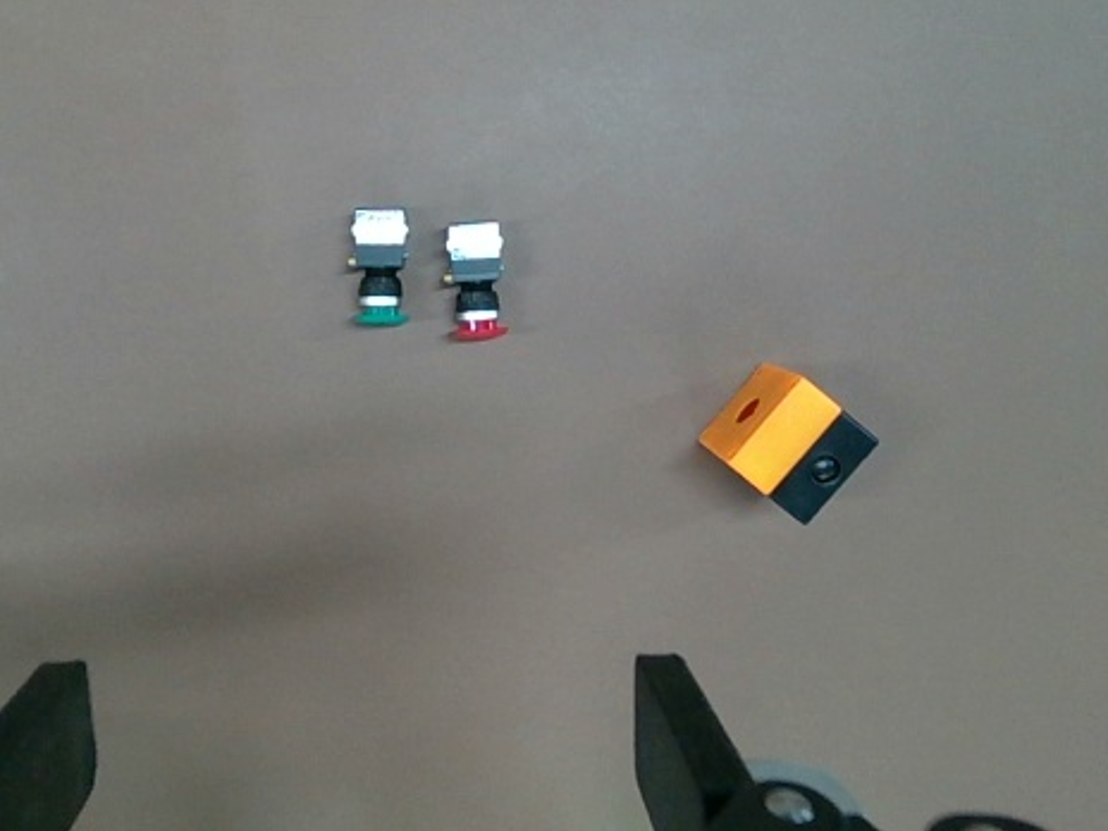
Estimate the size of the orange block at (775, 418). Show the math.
Physical size ≈ 7.1 cm
Edges: (732, 468), (808, 381)
Apparent size = √((808 − 732)² + (468 − 381)²) = 116 px
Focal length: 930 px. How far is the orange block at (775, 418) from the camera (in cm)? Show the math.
Distance = focal length × physical size ÷ apparent size = 930 × 7.1 ÷ 116 = 56.9 cm
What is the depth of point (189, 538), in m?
0.665
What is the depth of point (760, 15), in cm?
61.8
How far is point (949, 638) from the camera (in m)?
0.663
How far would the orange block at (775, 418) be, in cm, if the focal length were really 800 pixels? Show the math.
Distance = focal length × physical size ÷ apparent size = 800 × 7.1 ÷ 116 = 49.0 cm
